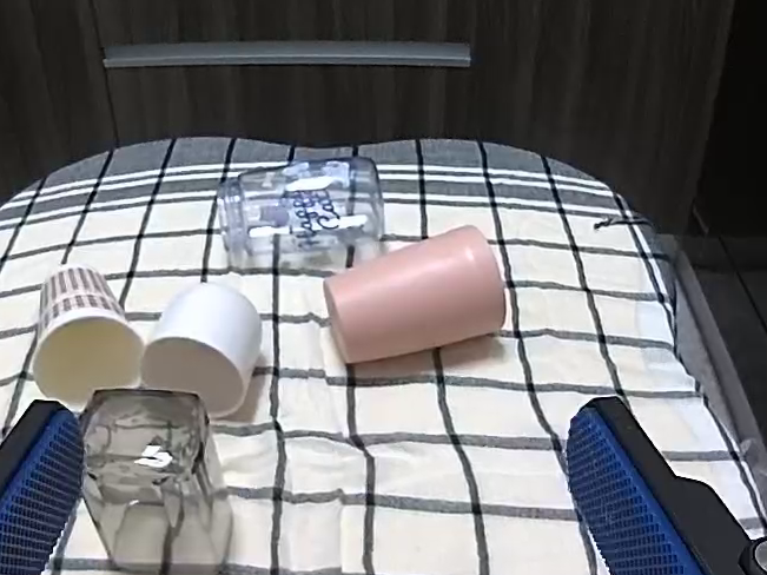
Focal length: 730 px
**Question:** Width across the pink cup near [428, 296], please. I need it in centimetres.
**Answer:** 6.6 cm.

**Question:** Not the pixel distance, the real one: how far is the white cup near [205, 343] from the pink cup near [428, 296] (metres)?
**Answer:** 0.140 m.

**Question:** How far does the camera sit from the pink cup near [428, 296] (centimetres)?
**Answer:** 44.6 cm.

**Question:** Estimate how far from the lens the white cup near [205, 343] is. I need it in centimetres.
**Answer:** 40.3 cm.

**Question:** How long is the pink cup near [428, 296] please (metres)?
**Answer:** 0.110 m.

